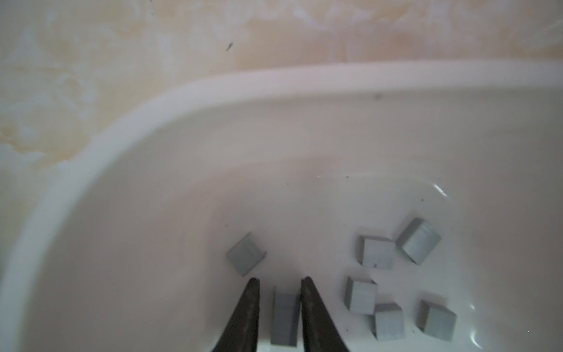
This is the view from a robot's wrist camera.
Operator: The point at (166, 271) is less than 4.4 centimetres from camera, true?
Robot: Nope
Operator: depth of the point at (302, 249)
In cm, please.
Robot: ~9.8 centimetres
Operator: Judging from the image, how far is the point at (329, 239) from the point at (302, 249), in cm?
Robot: ~1.4 centimetres
Operator: Estimate the camera's range to the point at (387, 248). In cm, please.
Robot: ~9.5 centimetres
Operator: please estimate depth for the point at (81, 323)
In cm, please.
Robot: ~9.7 centimetres
